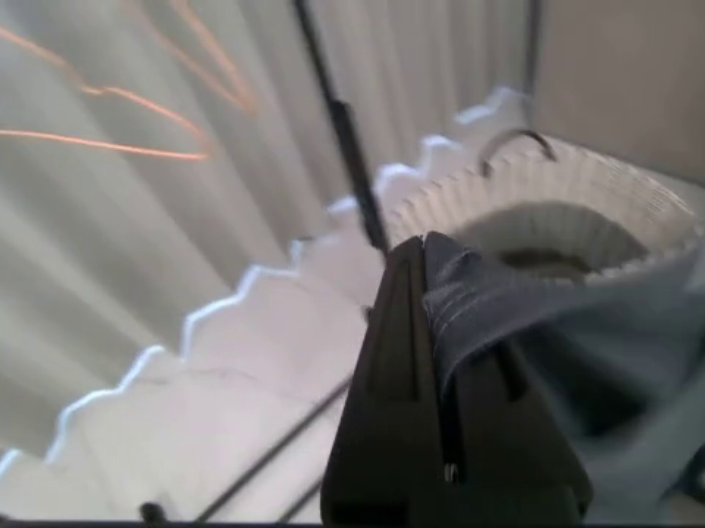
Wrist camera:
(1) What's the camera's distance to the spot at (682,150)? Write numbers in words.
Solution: one hundred thirty-two centimetres
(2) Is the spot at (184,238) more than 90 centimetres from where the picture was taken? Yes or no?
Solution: yes
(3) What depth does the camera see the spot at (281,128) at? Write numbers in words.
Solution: one hundred twenty-eight centimetres
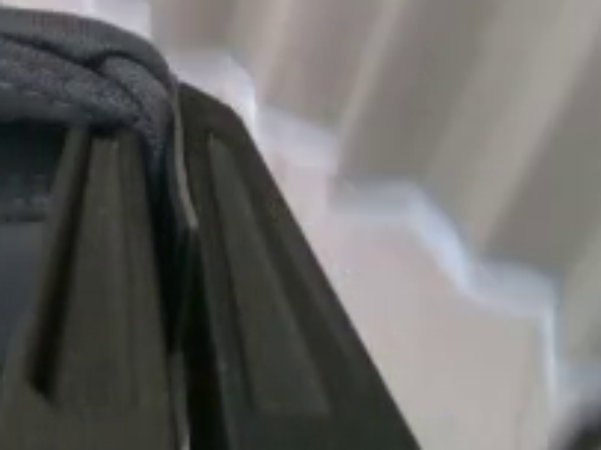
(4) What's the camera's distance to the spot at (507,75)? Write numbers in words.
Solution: one hundred thirty-six centimetres
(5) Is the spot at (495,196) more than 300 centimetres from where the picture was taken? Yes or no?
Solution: no
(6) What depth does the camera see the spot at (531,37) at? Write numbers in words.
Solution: one hundred thirty-one centimetres
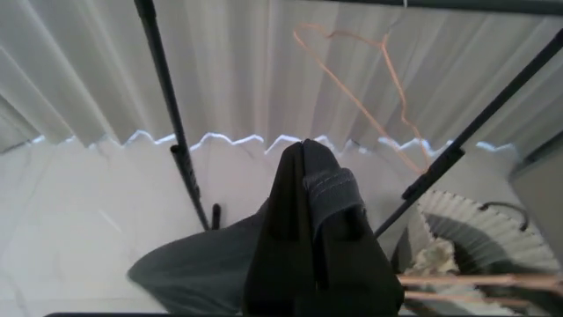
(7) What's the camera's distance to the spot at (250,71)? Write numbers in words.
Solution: one hundred twenty-three centimetres
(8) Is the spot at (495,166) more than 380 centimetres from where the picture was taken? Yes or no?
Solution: no
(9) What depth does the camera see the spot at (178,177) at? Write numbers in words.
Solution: one hundred forty-three centimetres
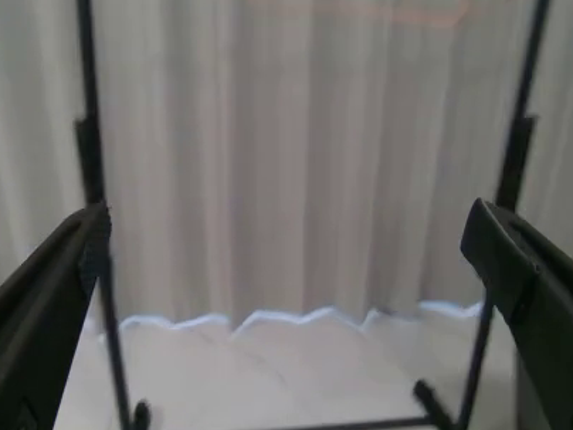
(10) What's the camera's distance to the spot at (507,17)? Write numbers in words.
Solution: one hundred thirty-five centimetres
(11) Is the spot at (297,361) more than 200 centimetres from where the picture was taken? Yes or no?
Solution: no
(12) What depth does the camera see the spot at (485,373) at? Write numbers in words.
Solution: one hundred twenty-nine centimetres
